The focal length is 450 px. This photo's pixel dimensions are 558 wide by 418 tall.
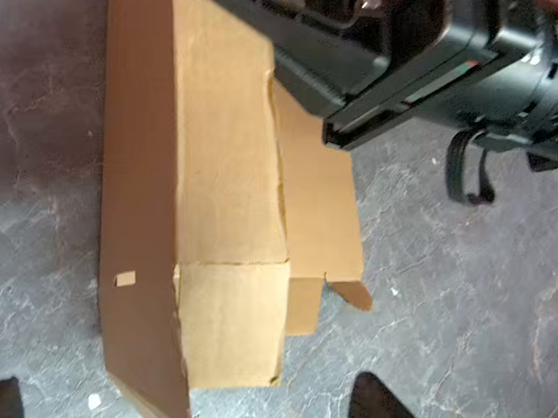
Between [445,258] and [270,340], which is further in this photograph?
[445,258]

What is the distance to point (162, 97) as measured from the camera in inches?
6.25

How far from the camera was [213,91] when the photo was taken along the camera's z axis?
150mm

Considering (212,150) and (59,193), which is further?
(59,193)

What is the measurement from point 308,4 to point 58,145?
0.551ft

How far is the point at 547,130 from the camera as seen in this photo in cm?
20.0

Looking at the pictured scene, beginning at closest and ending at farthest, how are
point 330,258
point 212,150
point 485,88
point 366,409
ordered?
point 366,409 < point 212,150 < point 485,88 < point 330,258

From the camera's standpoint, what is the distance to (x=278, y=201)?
0.502 feet

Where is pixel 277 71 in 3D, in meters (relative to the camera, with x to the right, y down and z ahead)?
(-0.001, -0.051, 0.174)

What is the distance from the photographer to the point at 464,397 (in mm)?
443

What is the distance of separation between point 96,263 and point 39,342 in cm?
5.0

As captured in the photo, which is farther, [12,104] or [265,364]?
[12,104]

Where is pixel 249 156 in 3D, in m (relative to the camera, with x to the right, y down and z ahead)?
(-0.010, -0.017, 0.151)

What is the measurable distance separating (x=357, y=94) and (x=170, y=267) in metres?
0.092

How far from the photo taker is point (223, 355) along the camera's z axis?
14.6 cm

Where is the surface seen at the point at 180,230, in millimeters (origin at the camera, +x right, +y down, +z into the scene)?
(-31, 6, 137)

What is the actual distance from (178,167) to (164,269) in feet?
0.103

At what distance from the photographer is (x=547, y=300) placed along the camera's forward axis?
55.1cm

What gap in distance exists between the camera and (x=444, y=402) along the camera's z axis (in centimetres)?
42.7

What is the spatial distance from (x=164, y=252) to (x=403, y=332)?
0.309m

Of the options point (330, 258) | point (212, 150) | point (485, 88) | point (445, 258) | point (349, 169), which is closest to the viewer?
point (212, 150)

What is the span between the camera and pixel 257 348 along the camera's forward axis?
0.152m
